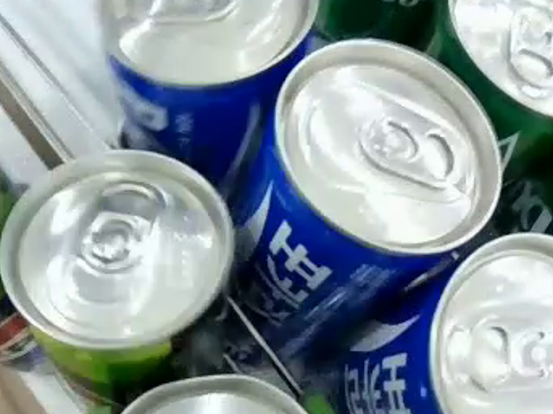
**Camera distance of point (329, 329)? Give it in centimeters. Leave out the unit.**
15.0

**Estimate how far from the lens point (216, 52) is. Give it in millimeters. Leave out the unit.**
128

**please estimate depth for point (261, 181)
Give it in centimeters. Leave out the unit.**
12.9

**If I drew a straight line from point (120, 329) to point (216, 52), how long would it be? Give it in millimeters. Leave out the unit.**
65

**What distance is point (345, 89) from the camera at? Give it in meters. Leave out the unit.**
0.123

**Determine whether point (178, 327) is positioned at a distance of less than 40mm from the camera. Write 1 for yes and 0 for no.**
0

